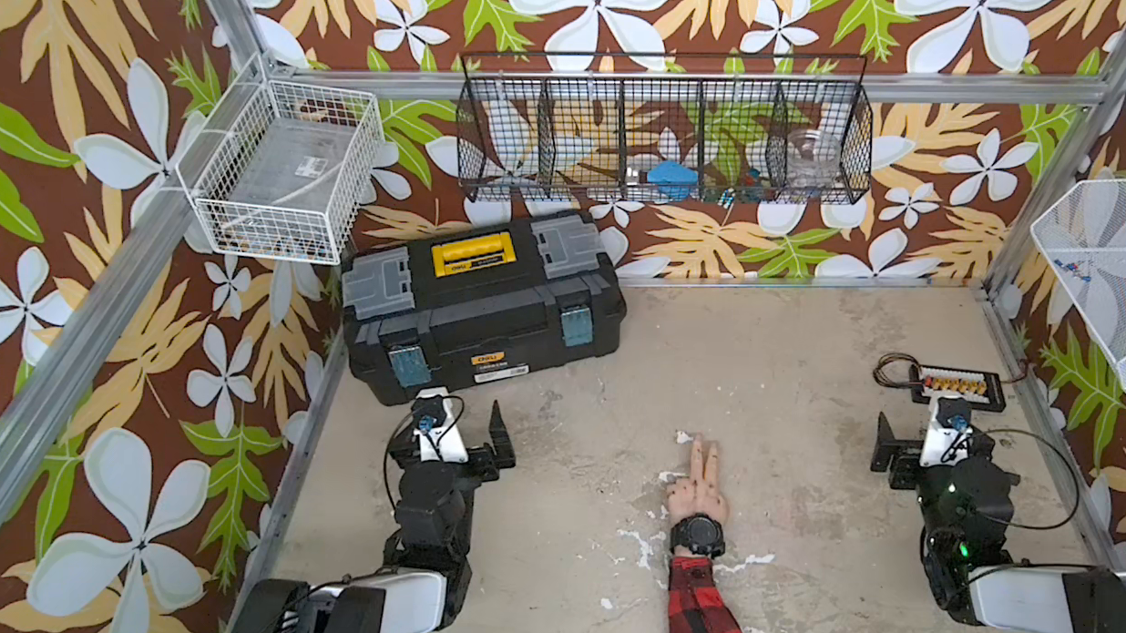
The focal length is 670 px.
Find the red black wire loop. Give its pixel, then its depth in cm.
(915, 380), 108.1 cm
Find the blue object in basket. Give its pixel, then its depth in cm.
(676, 182), 95.1 cm
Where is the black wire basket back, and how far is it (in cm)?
(559, 125), 99.8 cm
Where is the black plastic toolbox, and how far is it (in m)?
(482, 305), 0.968 m
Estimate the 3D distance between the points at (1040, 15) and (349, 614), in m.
1.064
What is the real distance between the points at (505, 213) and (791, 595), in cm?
75.8
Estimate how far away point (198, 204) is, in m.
0.755
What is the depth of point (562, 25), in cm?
90.3
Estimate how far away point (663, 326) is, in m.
1.174
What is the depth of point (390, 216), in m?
1.162
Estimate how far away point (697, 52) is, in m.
0.930
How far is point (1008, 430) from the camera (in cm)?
104.2
